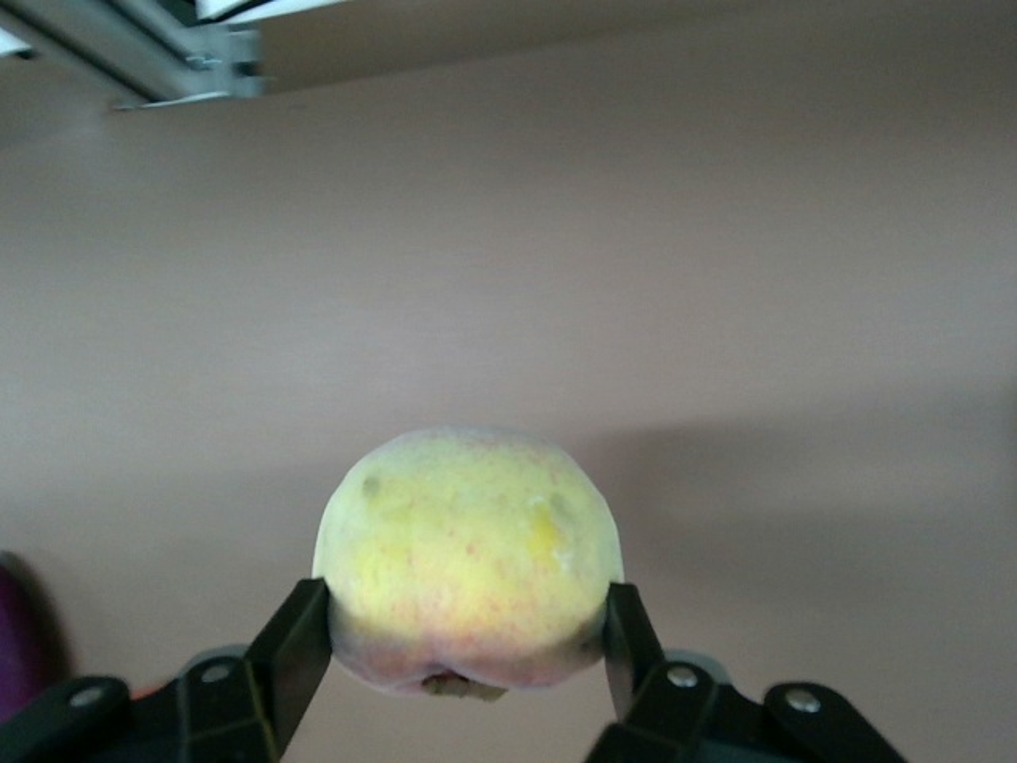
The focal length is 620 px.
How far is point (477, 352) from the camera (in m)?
0.326
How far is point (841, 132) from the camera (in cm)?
30.2
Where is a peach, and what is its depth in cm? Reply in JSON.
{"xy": [467, 552], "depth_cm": 13.8}
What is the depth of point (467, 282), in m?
0.327
